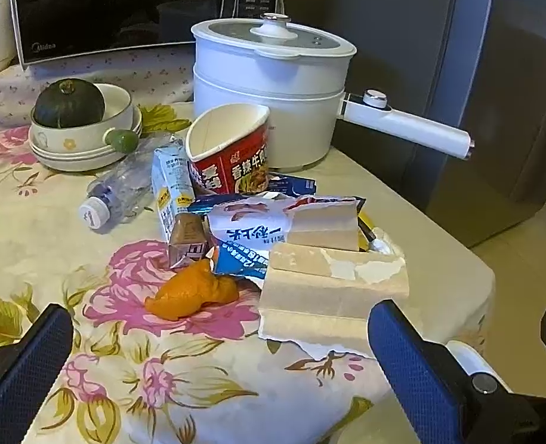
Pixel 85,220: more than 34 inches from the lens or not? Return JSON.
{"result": false}
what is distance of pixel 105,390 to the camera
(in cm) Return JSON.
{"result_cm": 24.7}
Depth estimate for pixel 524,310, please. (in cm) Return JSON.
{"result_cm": 78.1}
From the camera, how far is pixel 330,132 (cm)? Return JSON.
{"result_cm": 53.0}
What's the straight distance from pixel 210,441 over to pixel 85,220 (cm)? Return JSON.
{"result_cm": 28.7}
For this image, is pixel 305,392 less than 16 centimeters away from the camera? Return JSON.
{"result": false}
